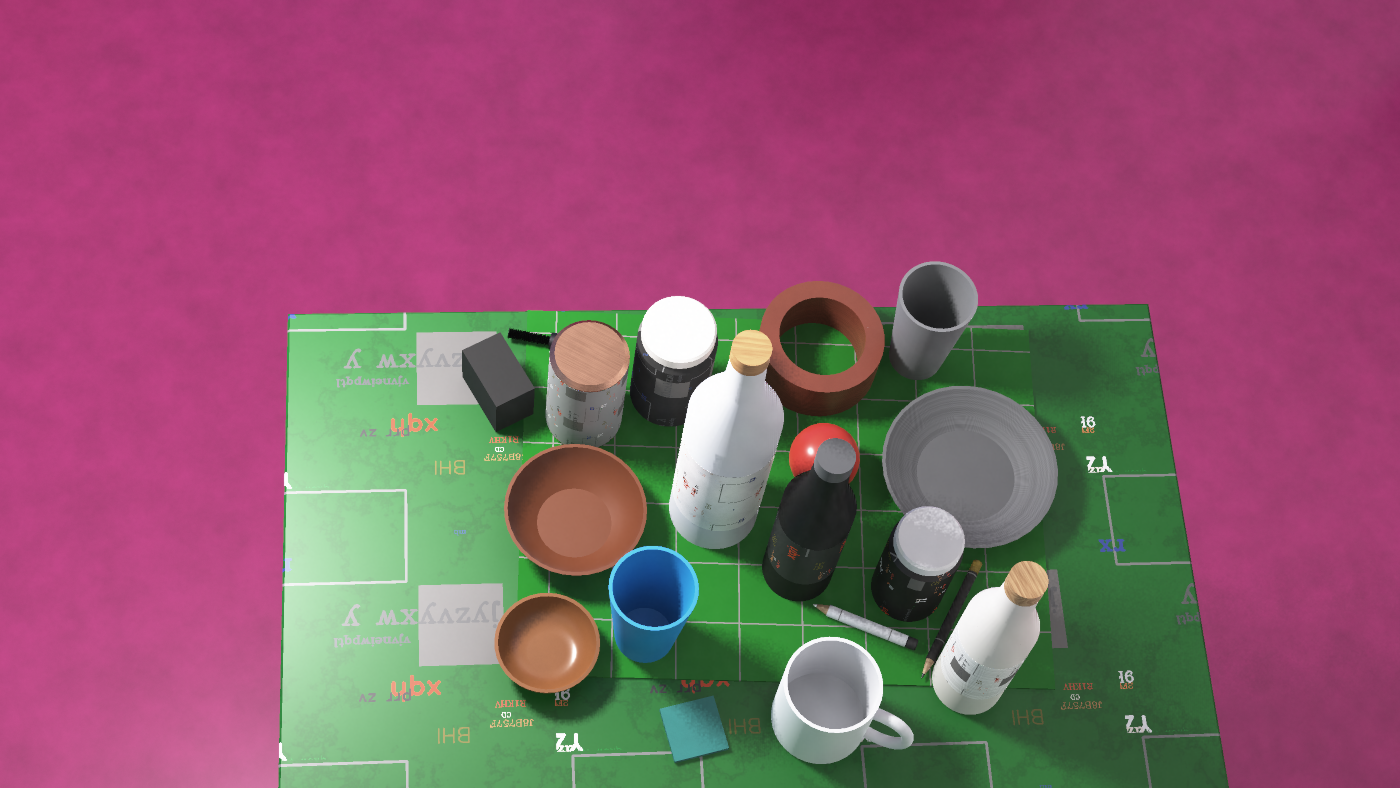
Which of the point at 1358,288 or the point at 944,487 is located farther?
the point at 1358,288

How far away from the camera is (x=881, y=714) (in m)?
1.784

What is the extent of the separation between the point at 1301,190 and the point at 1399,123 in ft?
0.662

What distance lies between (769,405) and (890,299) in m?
1.358

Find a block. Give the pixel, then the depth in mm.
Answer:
[498, 382], 1907 mm

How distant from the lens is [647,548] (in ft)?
5.879

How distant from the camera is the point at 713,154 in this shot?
10.313 ft

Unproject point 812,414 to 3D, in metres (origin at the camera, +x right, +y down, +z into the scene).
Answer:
(0.099, 0.018, 1.974)

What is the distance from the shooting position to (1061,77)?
3.254m

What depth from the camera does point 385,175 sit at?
121.29 inches

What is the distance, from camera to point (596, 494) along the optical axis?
192.0 cm

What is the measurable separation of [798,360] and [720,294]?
3.459ft

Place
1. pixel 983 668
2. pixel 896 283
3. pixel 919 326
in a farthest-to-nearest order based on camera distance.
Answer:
pixel 896 283
pixel 919 326
pixel 983 668

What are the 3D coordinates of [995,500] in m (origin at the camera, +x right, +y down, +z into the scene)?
(0.256, 0.092, 1.952)

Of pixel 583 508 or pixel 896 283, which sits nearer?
pixel 583 508

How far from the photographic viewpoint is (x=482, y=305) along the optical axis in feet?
9.864

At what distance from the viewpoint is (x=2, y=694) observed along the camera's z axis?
271.7cm

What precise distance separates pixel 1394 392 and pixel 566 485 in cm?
157.0

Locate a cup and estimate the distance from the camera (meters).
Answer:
(934,307), 1.978 meters
